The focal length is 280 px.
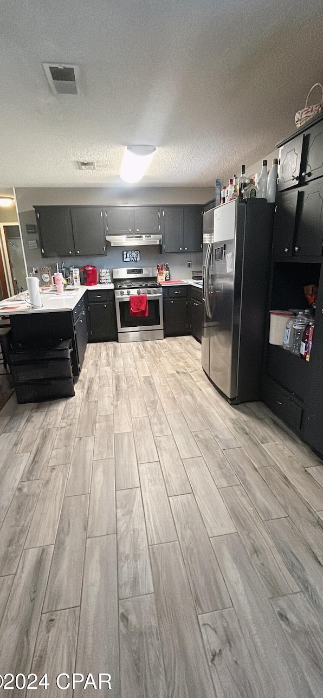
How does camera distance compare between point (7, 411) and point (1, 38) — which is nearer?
point (1, 38)

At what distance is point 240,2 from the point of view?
1293 millimetres

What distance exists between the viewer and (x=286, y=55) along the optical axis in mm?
1643

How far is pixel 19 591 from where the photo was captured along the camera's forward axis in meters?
1.23

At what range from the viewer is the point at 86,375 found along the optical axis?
11.2ft

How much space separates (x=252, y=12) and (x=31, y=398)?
122 inches

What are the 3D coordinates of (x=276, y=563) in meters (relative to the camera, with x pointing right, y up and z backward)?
(0.51, -0.96, -1.31)

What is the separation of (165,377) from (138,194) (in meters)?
3.46

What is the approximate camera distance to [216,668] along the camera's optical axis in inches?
38.9

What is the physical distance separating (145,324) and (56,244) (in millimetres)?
1956

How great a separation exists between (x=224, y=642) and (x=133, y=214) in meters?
4.94

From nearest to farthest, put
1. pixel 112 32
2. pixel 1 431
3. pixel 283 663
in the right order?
pixel 283 663 < pixel 112 32 < pixel 1 431

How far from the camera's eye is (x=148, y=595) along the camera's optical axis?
3.96 ft

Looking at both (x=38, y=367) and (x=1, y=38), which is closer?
(x=1, y=38)

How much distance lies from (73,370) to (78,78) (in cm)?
247

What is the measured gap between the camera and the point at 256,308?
2.42 m

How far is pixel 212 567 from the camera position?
1298mm

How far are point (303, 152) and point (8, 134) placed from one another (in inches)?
101

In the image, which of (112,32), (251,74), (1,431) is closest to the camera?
(112,32)

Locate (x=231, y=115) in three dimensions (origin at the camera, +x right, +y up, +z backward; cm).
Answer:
(59, 196, -232)

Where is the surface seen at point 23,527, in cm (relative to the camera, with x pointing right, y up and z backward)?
(-73, -93, -151)

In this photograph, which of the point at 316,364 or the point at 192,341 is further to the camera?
the point at 192,341

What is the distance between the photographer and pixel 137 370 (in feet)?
11.6
